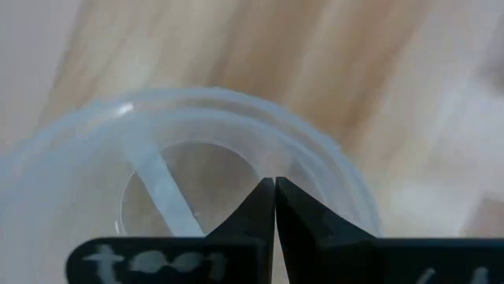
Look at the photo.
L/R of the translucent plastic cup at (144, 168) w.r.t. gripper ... Left
